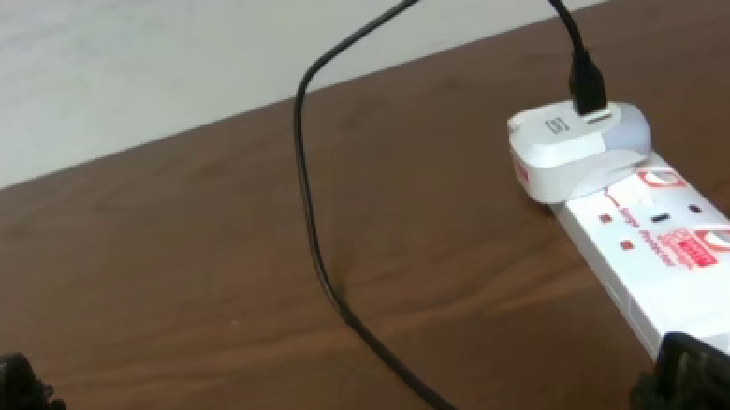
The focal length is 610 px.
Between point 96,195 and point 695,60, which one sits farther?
point 96,195

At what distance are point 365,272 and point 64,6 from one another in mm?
389

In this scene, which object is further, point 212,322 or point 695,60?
point 695,60

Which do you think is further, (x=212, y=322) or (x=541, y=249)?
(x=212, y=322)

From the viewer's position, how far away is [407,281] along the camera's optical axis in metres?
0.350

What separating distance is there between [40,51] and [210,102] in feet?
0.543

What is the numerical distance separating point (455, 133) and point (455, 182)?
62 millimetres

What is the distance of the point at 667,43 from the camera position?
1.612 feet

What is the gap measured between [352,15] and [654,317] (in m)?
0.406

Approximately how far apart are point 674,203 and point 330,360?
191mm

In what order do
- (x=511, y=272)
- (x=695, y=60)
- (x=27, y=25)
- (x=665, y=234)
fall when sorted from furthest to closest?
(x=27, y=25) > (x=695, y=60) > (x=511, y=272) > (x=665, y=234)

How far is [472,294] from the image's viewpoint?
1.080ft

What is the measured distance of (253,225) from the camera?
0.438 m

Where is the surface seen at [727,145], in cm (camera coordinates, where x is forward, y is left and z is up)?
(37.6, -21.8, 3.6)

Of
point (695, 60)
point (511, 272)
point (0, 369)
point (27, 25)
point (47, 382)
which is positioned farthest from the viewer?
point (27, 25)

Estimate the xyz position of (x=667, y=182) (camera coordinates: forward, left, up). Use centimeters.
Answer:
(32.6, -15.8, 1.2)

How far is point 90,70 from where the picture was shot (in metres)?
0.567

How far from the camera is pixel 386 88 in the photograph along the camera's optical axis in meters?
0.563

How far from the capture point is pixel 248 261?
0.407 meters

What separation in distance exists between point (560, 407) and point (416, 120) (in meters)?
0.281

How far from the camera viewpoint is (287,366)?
0.322 metres

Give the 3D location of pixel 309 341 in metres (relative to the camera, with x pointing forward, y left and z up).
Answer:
(0.332, 0.031, -0.074)

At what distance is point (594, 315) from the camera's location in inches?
11.70
